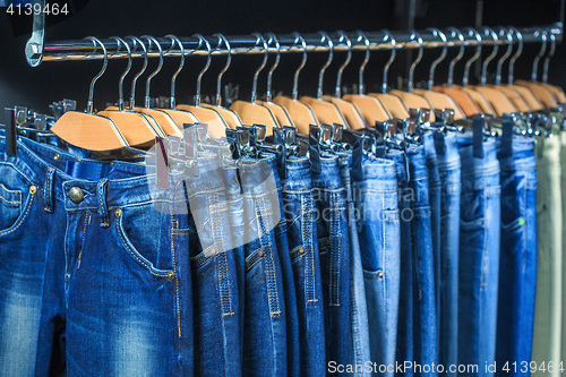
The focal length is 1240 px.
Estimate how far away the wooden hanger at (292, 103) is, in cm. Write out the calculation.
Opposite edges: (293, 34), (308, 134)
Physical size ≈ 16.3 cm
Size in pixels = sqrt((308 - 293)^2 + (134 - 34)^2) = 101 px
Distance = focal length * physical size / size in pixels = 1240 * 16.3 / 101 = 200.1 cm
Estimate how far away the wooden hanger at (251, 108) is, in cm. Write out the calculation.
Opposite edges: (256, 34), (269, 135)
Physical size ≈ 16.1 cm
Size in pixels = sqrt((269 - 256)^2 + (135 - 34)^2) = 102 px
Distance = focal length * physical size / size in pixels = 1240 * 16.1 / 102 = 195.7 cm
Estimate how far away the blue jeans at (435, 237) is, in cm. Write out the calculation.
Opposite edges: (423, 133), (438, 342)
Physical size ≈ 33.3 cm
Size in pixels = sqrt((438 - 423)^2 + (342 - 133)^2) = 210 px
Distance = focal length * physical size / size in pixels = 1240 * 33.3 / 210 = 196.6 cm
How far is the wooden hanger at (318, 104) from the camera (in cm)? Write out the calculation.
Opposite edges: (320, 32), (335, 123)
Physical size ≈ 15.3 cm
Size in pixels = sqrt((335 - 320)^2 + (123 - 32)^2) = 92 px
Distance = focal length * physical size / size in pixels = 1240 * 15.3 / 92 = 206.2 cm
